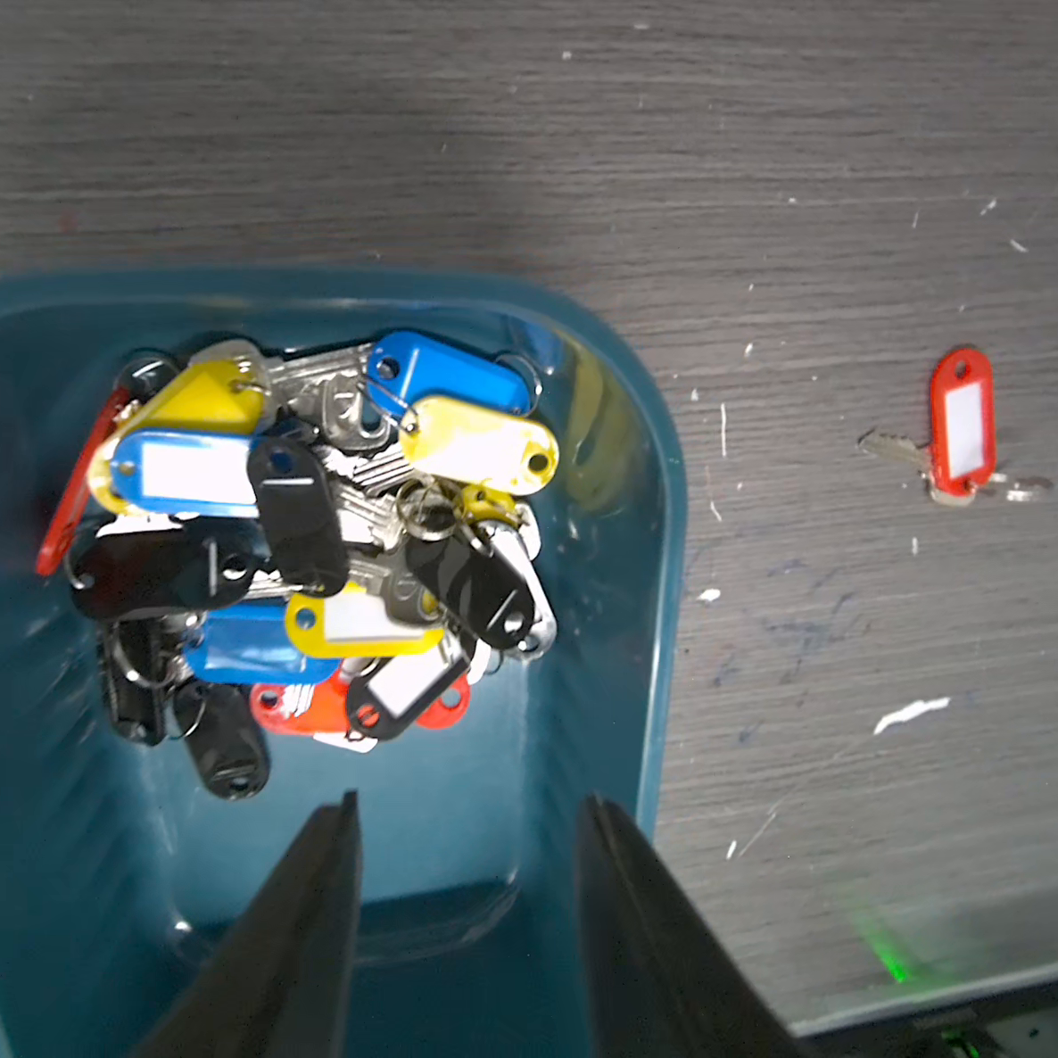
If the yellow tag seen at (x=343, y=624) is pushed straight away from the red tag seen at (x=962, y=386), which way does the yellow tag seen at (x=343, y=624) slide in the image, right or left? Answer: left
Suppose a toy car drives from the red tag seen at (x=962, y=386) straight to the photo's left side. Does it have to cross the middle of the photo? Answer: yes
